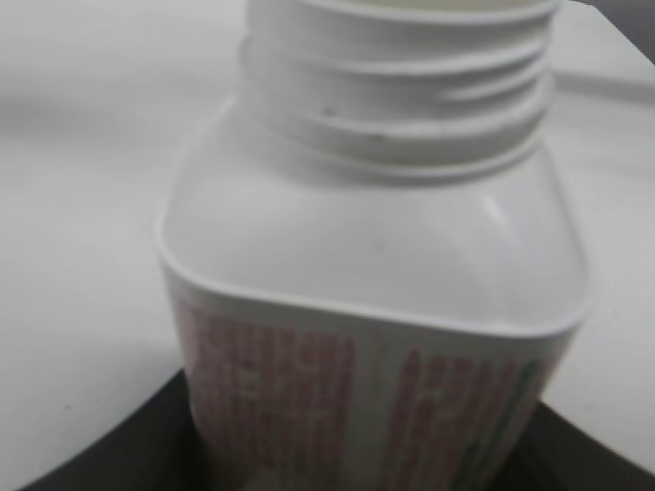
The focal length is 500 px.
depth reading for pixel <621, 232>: 19.9 centimeters.
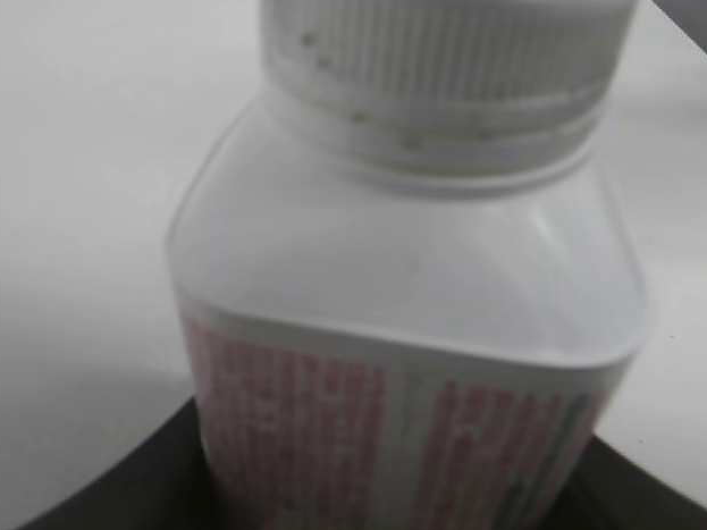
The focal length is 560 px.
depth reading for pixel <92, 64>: 27.4 centimeters.
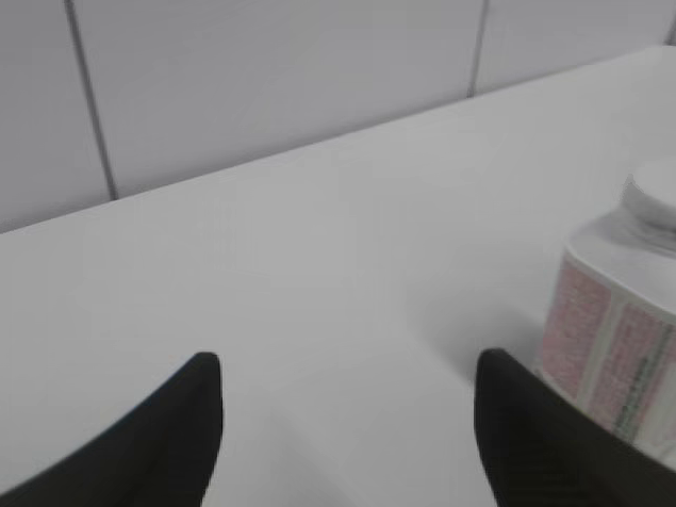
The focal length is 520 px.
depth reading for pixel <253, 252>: 35.8 centimeters.
